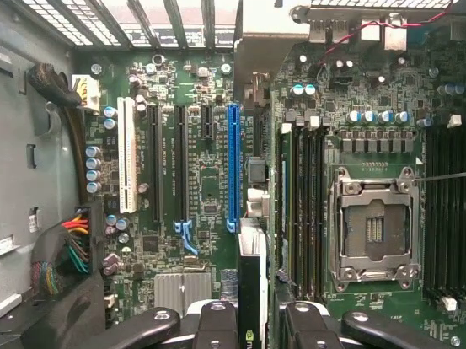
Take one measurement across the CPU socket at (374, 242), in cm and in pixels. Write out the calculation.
Actual size ≈ 8.4 cm
Opposite edges: (374, 179), (374, 281)
Size in pixels = 281 - 179 = 102 px
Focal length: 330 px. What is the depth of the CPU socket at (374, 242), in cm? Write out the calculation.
Depth = focal length · actual size / size in pixels = 330 · 8.4 / 102 = 27.2 cm
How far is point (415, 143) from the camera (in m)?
0.272
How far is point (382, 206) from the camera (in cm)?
27.0
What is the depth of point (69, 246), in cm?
21.6
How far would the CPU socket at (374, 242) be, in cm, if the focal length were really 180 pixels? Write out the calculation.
Depth = focal length · actual size / size in pixels = 180 · 8.4 / 102 = 14.8 cm
